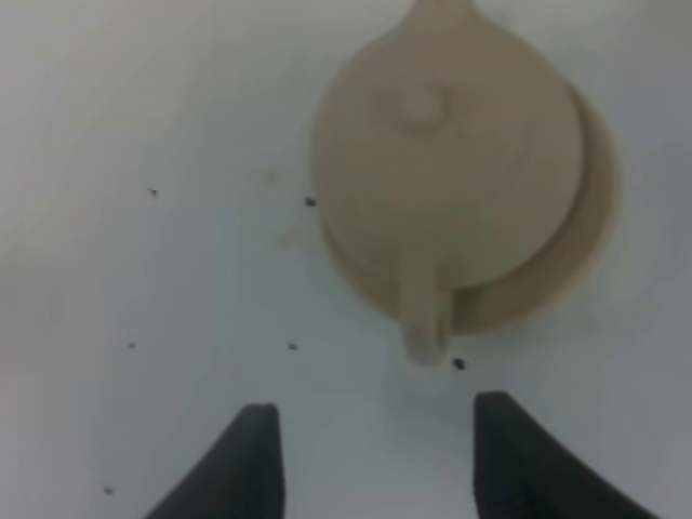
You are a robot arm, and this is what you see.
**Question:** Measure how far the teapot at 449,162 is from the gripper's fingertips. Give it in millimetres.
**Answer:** 107 mm

